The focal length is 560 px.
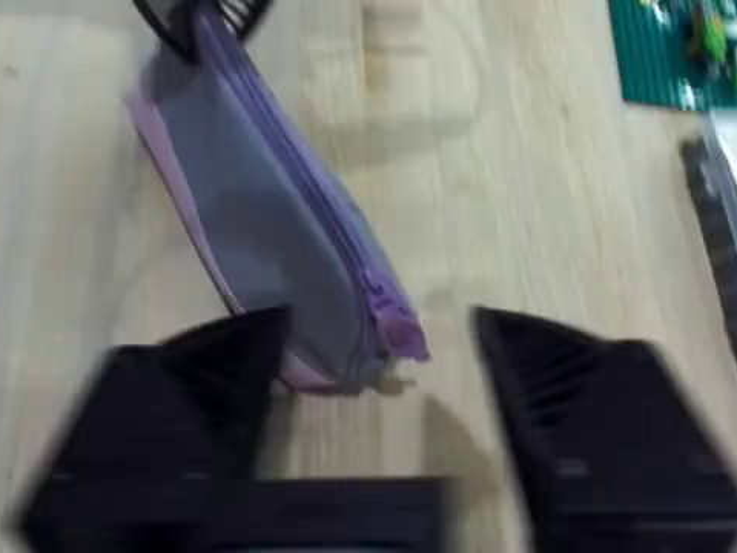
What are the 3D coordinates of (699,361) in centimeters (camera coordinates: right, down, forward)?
(20.8, 5.4, 34.9)

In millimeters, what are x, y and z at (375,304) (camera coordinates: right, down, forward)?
(3, 12, 240)

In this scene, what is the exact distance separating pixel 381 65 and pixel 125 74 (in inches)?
6.74

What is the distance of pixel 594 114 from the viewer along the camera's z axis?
1.336 feet

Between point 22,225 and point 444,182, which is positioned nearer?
point 22,225

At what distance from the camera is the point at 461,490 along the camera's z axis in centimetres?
30.3

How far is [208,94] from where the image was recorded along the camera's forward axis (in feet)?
0.883

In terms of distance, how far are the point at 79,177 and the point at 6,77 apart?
8.7 centimetres

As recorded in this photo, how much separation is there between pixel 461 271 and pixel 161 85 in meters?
0.202

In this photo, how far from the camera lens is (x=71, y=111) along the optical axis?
0.350 m

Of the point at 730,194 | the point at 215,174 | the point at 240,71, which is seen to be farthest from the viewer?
the point at 730,194

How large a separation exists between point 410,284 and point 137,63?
23.1 cm

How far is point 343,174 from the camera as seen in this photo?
36.0 cm

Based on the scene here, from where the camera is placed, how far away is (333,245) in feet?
0.787

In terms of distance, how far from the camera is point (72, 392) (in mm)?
293

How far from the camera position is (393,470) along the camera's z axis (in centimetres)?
30.2

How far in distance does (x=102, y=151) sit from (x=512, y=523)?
320 mm

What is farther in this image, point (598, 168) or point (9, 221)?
point (598, 168)

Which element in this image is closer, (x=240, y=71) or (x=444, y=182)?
(x=240, y=71)

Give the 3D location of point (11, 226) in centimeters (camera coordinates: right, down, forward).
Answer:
(-20.1, -2.8, 31.9)

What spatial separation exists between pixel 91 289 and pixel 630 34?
0.431 metres

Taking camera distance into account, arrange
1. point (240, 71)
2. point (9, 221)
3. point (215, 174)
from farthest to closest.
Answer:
point (9, 221) > point (215, 174) > point (240, 71)

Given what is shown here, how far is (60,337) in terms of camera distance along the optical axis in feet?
0.991
